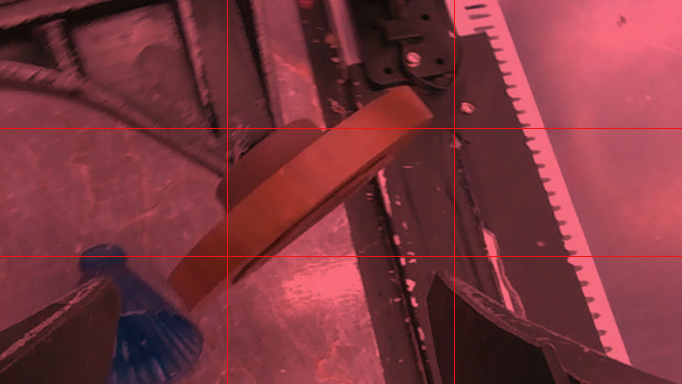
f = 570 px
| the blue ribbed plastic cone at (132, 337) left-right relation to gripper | Left. |
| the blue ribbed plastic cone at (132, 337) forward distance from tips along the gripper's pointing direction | 9.8 cm. |
